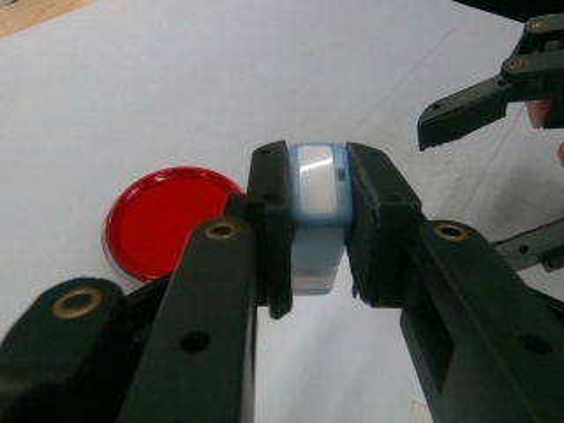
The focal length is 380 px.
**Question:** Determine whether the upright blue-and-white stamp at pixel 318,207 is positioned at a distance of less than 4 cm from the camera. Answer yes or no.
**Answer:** No.

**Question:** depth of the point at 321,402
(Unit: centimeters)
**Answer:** 16.8

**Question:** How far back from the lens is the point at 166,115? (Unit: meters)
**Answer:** 0.278

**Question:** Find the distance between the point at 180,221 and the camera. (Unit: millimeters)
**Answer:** 208

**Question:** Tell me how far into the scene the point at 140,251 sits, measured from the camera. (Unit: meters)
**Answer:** 0.196

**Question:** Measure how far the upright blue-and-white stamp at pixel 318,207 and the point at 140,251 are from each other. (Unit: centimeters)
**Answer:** 12.8

